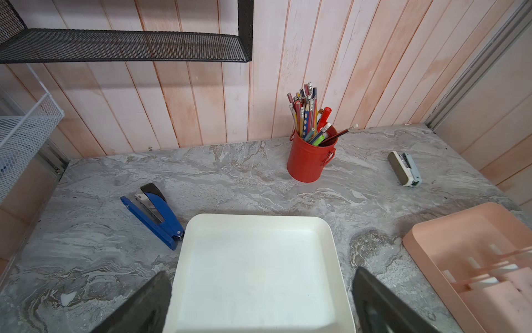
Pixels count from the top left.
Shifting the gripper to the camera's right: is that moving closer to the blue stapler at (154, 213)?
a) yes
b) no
b)
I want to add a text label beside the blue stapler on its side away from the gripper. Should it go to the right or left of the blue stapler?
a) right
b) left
b)
